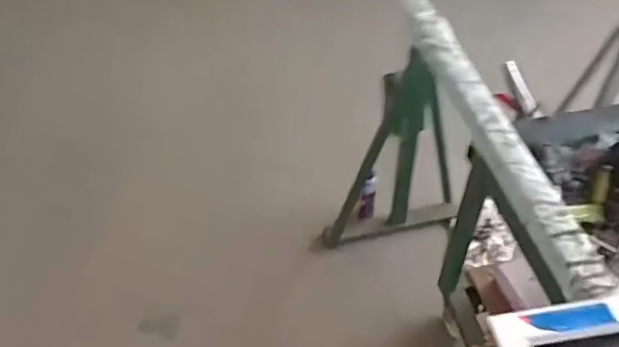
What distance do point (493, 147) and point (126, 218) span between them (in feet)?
2.088

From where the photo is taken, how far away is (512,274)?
1.529 meters

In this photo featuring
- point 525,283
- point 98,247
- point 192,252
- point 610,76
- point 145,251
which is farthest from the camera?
point 610,76

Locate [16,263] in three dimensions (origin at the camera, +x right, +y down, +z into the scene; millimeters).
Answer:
(-299, 92, 573)

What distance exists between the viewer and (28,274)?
0.593 m

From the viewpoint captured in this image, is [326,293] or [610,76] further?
[610,76]

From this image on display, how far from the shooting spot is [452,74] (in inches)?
46.60

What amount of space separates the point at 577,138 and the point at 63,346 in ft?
3.659

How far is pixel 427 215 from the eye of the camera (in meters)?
1.955

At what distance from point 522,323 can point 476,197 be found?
740 mm

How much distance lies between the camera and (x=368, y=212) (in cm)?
194.3

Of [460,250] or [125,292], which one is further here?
[460,250]

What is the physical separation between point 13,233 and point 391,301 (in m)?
1.214

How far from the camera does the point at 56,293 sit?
64.6 cm

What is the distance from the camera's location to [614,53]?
6.631 ft

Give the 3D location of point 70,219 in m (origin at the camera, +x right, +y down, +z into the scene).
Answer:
(-0.278, 0.053, 0.652)

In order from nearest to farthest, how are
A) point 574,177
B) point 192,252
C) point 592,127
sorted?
point 192,252
point 574,177
point 592,127

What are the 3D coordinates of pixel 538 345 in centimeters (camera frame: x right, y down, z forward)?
(23.0, 17.3, 56.3)

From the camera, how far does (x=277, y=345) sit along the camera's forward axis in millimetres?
1041

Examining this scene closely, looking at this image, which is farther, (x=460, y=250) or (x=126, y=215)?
(x=460, y=250)

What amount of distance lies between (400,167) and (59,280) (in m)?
1.259

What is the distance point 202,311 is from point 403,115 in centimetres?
87.3

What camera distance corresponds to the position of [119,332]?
76.9cm
